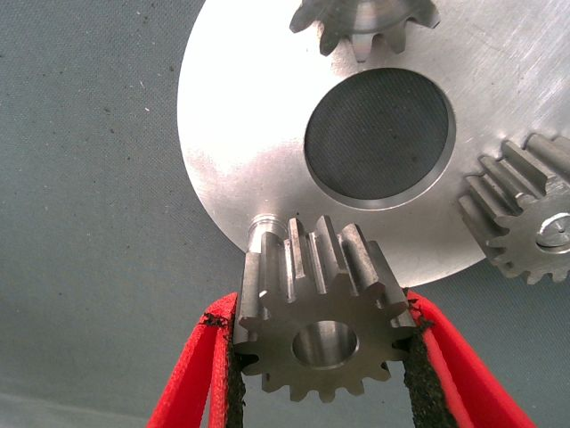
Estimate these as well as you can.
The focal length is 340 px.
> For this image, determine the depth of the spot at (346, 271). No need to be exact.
I'd estimate 3 inches.
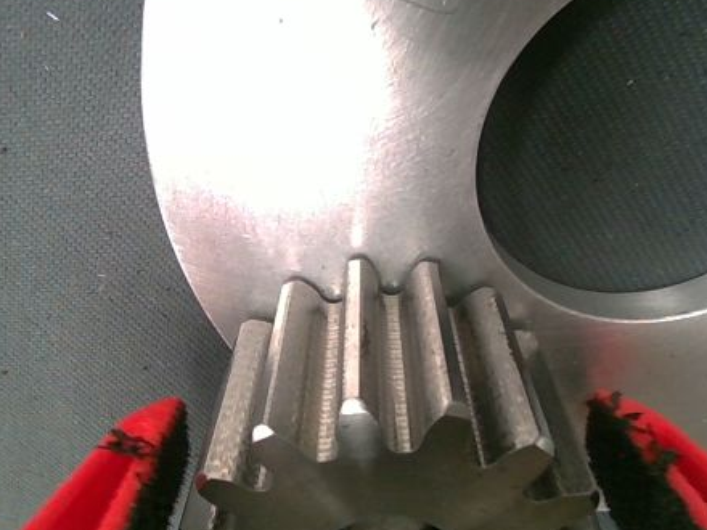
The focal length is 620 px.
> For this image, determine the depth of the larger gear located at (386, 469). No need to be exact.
I'd estimate 3 inches.
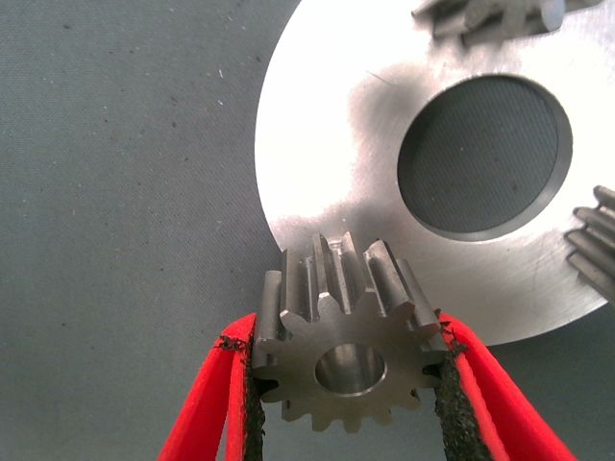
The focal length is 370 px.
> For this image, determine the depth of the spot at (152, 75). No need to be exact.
I'd estimate 4 inches.
